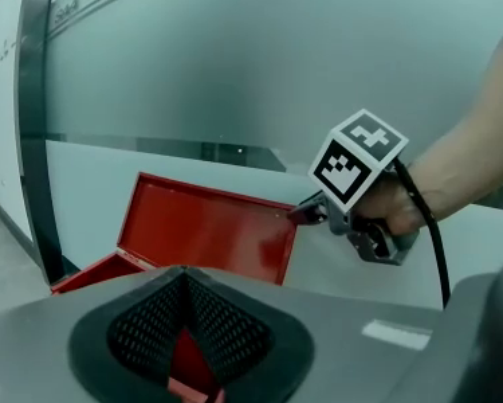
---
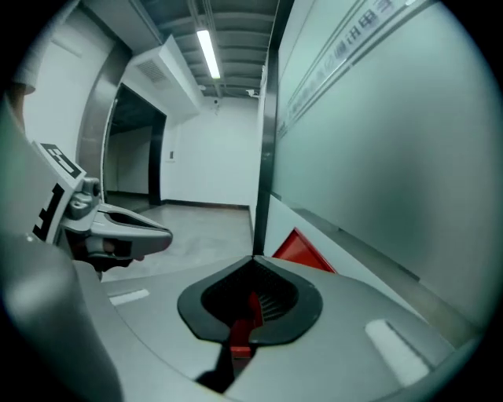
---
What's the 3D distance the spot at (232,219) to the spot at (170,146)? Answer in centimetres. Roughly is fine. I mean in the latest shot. Somewhere around 288 cm.
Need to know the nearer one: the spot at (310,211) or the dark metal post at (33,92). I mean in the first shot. The nearer one is the spot at (310,211).
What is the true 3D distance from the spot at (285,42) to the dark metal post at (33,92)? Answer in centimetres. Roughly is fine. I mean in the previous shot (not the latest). About 90 cm apart.
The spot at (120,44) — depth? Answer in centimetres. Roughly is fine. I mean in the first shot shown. The spot at (120,44) sits about 34 cm away.
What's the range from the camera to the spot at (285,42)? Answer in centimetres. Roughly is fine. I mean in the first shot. 31 cm, roughly.
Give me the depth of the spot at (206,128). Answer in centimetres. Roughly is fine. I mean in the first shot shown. The camera is 39 cm from the spot at (206,128).
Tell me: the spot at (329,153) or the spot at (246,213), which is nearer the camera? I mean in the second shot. I'd say the spot at (329,153).
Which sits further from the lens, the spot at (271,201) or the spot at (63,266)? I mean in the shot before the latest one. The spot at (63,266), by depth.
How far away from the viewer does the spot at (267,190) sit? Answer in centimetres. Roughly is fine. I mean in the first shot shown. 41 cm, roughly.
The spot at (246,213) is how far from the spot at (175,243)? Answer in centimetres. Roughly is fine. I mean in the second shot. approx 170 cm
